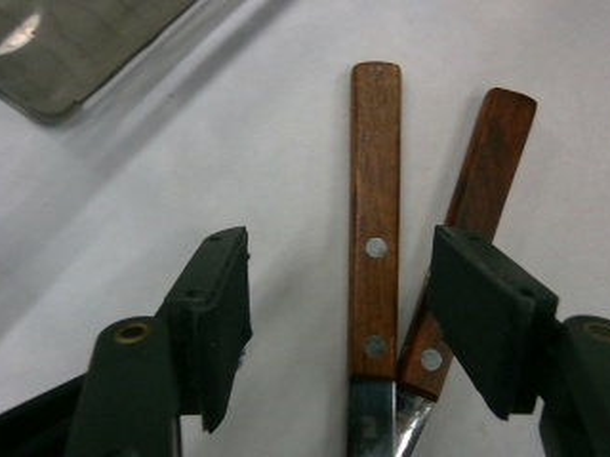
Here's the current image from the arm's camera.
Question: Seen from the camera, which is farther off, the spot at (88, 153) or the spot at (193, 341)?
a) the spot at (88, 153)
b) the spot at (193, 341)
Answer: a)

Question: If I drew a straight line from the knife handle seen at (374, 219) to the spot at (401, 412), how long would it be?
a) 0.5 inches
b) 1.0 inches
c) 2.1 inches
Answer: c)

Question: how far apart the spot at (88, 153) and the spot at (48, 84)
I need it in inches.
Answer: 0.9 inches

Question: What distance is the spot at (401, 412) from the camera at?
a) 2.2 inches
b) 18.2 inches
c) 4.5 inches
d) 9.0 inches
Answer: c)

